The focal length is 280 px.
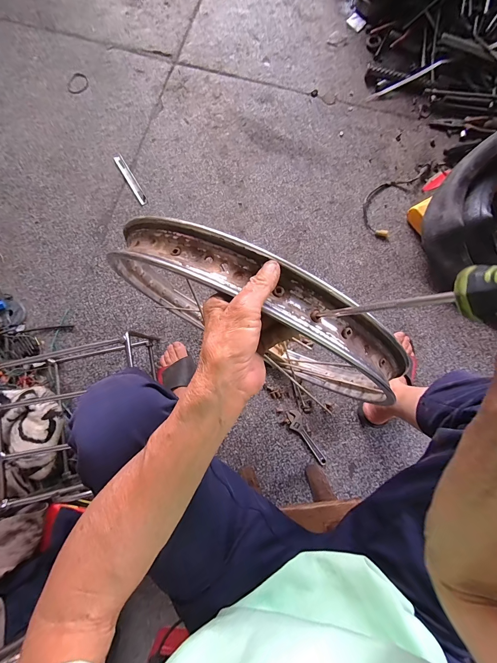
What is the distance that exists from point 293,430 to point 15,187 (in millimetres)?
998

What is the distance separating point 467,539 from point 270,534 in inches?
9.57

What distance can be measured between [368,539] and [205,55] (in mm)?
1268

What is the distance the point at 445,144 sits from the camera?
2.667 feet

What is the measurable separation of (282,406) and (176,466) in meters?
0.501

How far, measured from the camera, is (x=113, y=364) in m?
0.700

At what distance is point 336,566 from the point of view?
0.328 metres

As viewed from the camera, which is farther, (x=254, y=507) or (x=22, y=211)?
(x=22, y=211)

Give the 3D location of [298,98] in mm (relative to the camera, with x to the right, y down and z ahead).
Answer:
(151, -698, 843)

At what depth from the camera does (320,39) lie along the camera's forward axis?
2.874ft

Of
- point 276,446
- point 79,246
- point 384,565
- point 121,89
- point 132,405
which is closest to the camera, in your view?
point 132,405

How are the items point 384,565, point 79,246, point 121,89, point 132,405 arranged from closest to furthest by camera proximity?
point 132,405 < point 384,565 < point 79,246 < point 121,89

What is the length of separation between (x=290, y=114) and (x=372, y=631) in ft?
3.590

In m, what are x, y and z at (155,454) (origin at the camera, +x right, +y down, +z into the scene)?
(-0.071, 0.094, 0.216)

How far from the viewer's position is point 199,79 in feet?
2.788

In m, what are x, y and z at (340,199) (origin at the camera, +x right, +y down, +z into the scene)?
(0.257, -0.369, 0.787)

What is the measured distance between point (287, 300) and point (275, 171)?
687 millimetres

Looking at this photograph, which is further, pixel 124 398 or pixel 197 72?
pixel 197 72

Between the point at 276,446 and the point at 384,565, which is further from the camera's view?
the point at 276,446

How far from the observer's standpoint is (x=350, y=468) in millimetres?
679

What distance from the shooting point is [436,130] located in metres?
0.825

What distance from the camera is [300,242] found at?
76.1 centimetres

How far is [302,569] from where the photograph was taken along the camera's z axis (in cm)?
33.5
